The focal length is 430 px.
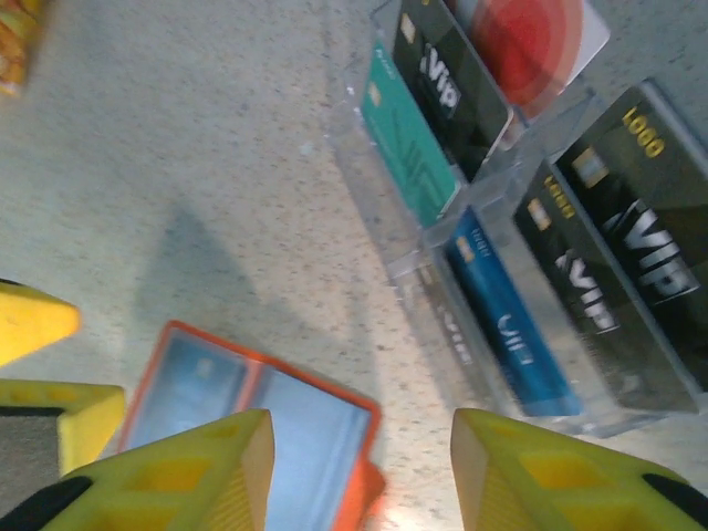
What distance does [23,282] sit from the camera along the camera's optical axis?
0.350 meters

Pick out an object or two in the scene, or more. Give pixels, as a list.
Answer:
- clear tray [405,266]

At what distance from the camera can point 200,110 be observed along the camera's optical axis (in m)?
0.322

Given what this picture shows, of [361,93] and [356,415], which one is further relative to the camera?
[361,93]

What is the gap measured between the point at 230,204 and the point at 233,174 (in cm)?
2.2

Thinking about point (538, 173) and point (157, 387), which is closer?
point (538, 173)

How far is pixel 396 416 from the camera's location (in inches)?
9.27

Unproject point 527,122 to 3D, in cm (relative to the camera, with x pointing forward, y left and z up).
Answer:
(15.9, -6.3, 5.4)

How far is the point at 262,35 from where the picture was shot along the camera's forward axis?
0.315 meters

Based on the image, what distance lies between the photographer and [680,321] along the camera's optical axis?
125 millimetres

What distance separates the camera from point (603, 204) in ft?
0.458

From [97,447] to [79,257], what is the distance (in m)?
0.216

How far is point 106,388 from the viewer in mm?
178

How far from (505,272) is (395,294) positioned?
0.283 feet

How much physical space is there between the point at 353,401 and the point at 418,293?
0.070 meters

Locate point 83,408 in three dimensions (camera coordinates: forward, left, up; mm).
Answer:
(158, 100, -51)

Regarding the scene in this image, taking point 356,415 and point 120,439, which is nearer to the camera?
point 356,415

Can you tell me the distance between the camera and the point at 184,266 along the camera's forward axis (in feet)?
0.985
